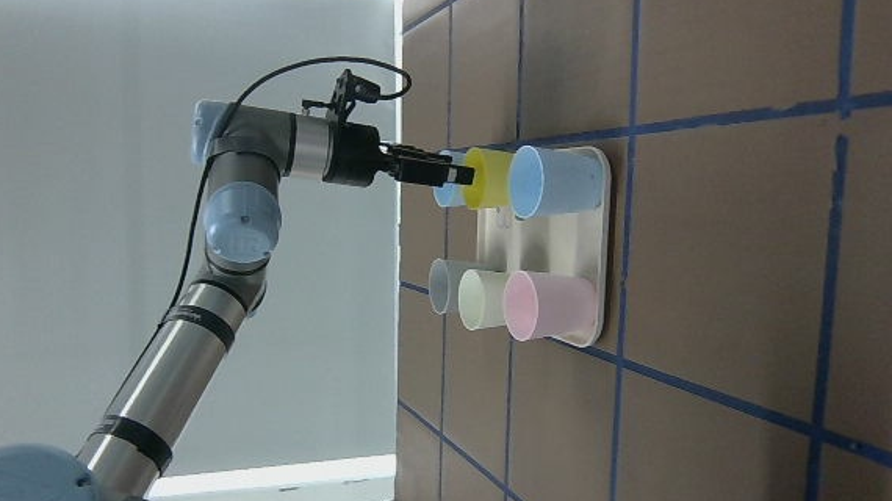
how wide would u say the IKEA cup at x=545, y=304 is
In millimetres, please. Number only.
64
Checking: how far is the IKEA cup at x=545, y=304 from my camera right now? In millimetres, please. Number only.
759
